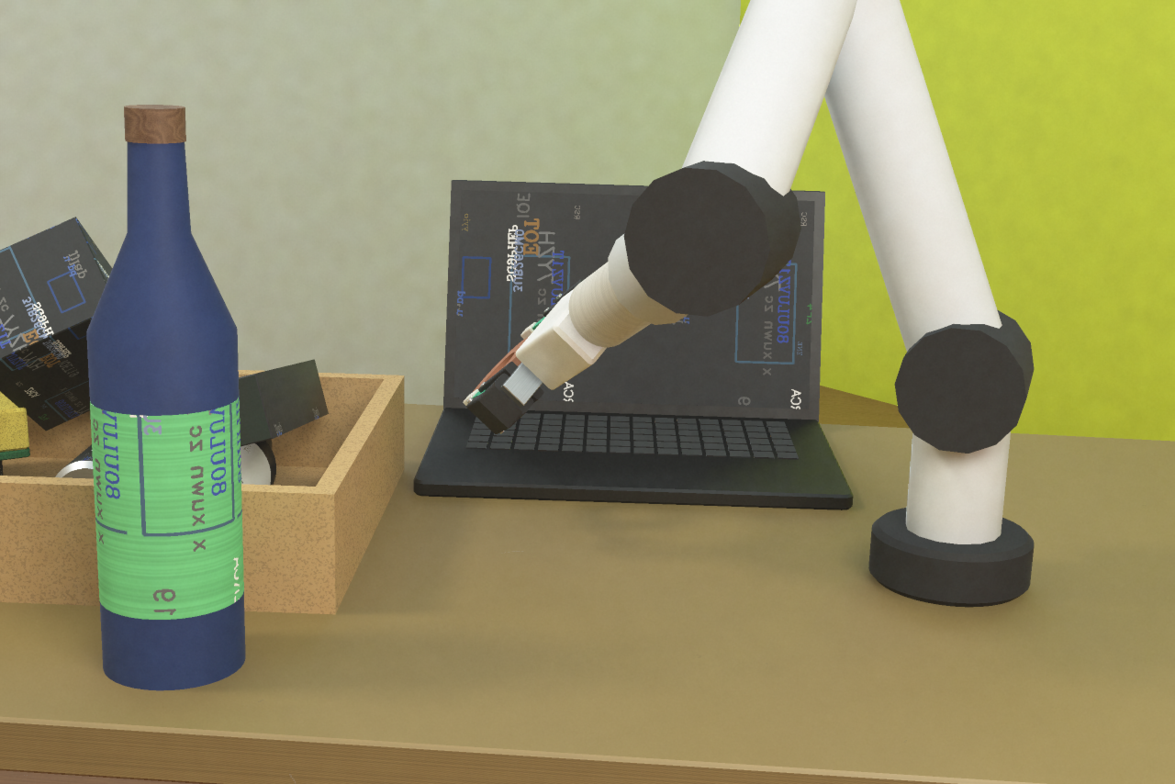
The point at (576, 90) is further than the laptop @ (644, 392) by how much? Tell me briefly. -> The point at (576, 90) is farther by 3.03 m.
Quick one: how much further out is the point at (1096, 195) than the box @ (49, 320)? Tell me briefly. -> The point at (1096, 195) is 2.90 m farther back.
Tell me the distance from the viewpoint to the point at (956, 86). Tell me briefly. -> Looks like 4.21 m.
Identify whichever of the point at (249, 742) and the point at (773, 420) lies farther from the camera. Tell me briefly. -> The point at (773, 420) is the farther one.
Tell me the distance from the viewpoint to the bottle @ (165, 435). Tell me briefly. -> Approximately 0.80 m.
